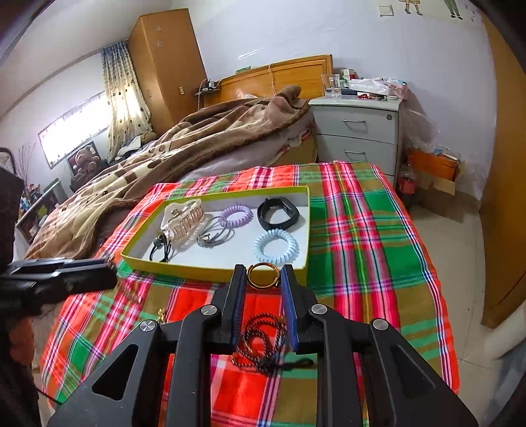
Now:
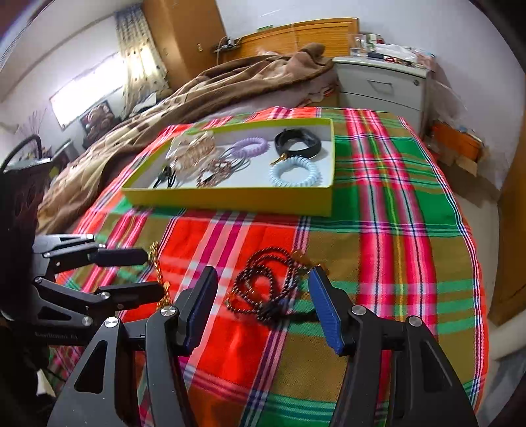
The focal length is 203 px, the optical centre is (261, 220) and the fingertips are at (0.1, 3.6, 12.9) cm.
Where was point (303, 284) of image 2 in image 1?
[289, 341]
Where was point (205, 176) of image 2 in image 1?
[198, 246]
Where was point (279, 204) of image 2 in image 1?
[264, 276]
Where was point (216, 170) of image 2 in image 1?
[207, 242]
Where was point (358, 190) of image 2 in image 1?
[332, 256]
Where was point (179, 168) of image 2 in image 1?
[173, 238]
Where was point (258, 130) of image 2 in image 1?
[242, 199]
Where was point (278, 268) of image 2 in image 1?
[269, 330]
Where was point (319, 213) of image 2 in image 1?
[298, 283]
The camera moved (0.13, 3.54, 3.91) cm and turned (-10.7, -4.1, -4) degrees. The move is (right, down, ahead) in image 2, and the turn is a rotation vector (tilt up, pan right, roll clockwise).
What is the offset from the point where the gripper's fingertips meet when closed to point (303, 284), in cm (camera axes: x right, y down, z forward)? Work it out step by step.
In image 1: (289, 341)
Lens distortion: too large to triangulate
Estimated depth ≈ 13.7 cm
Right of the camera ≈ 2.9 cm
Down from the camera ≈ 4.5 cm
Offset = (right, down, depth) - fingertips = (2.9, 4.5, 13.7) - (0.1, 3.6, 12.9) = (2.8, 0.9, 0.8) cm
Would the fingertips close on that exact spot? maybe
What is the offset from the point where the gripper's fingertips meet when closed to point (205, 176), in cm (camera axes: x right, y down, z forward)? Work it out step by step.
In image 1: (198, 246)
Lens distortion: too large to triangulate
Estimated depth ≈ 25.3 cm
Right of the camera ≈ -7.3 cm
Down from the camera ≈ -5.7 cm
Offset = (right, down, depth) - fingertips = (-7.3, -5.7, 25.3) - (0.1, 3.6, 12.9) = (-7.4, -9.3, 12.4) cm
Would the fingertips close on that exact spot? no
